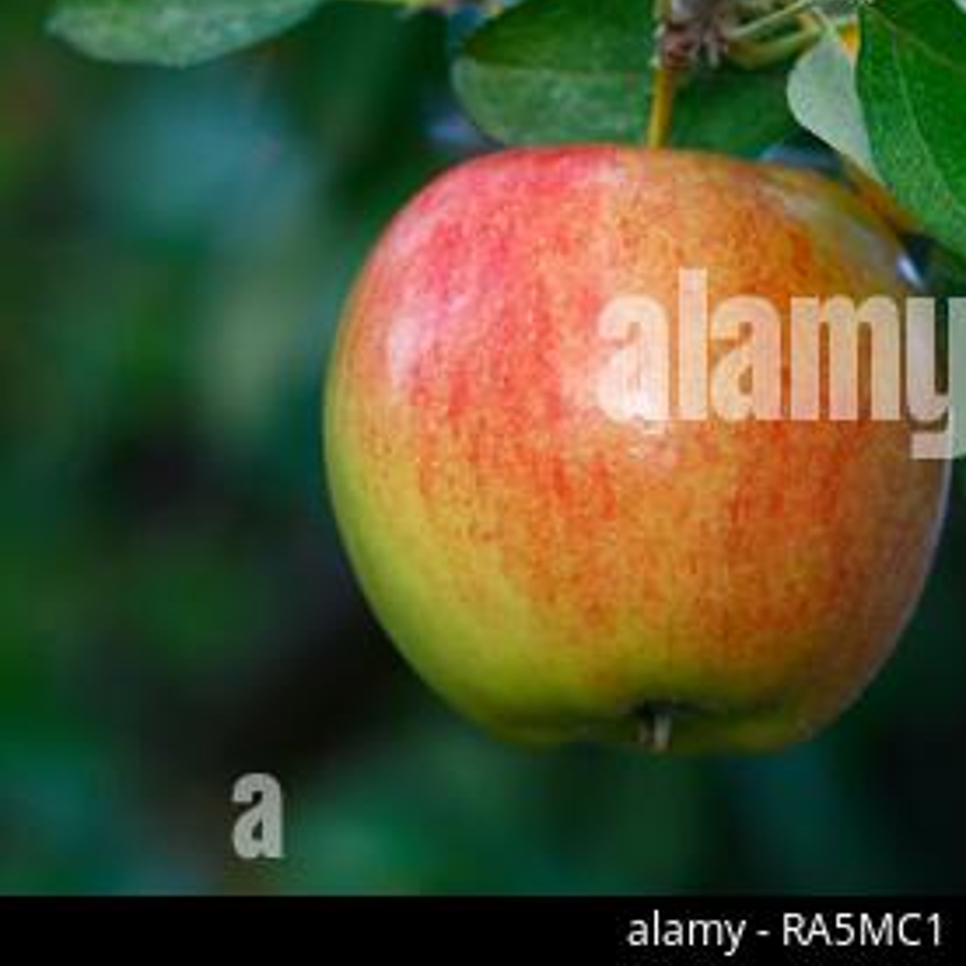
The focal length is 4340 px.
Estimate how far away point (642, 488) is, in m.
0.531
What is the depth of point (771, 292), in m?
0.537
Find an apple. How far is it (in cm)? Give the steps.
Position in the image: (600, 498)
Opposite edges: (432, 183), (803, 736)
Size in the image = sqrt((803 - 432)**2 + (736 - 183)**2) = 666 px
Physical size ~ 8.3 cm
Distance from the camera = focal length * physical size / size in the image = 4340 * 8.3 / 666 = 54.1 cm
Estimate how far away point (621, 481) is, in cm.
53.1
